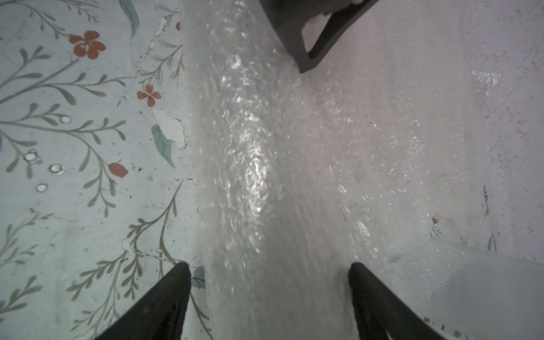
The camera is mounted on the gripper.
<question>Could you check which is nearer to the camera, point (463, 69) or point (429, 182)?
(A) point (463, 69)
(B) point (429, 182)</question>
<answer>(B)</answer>
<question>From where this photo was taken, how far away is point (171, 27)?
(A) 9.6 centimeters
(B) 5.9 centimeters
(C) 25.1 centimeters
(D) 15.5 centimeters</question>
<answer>(D)</answer>
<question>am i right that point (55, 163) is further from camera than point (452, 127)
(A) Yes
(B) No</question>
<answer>(B)</answer>
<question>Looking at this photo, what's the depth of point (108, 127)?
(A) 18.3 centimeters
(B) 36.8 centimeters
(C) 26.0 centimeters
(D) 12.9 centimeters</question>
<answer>(D)</answer>
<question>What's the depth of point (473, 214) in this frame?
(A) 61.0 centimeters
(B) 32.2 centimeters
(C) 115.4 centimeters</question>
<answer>(B)</answer>
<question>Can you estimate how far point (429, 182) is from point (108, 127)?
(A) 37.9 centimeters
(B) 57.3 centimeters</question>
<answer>(A)</answer>
